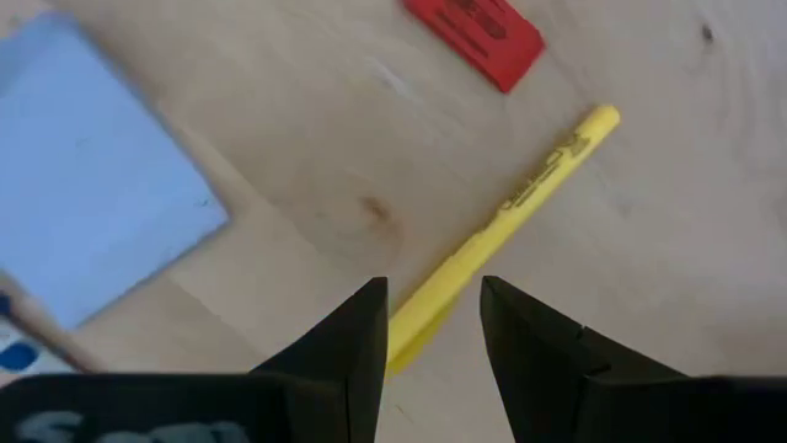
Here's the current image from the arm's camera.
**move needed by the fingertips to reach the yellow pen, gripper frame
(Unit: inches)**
0.1 in to the left; 1.4 in down; 1.5 in forward.

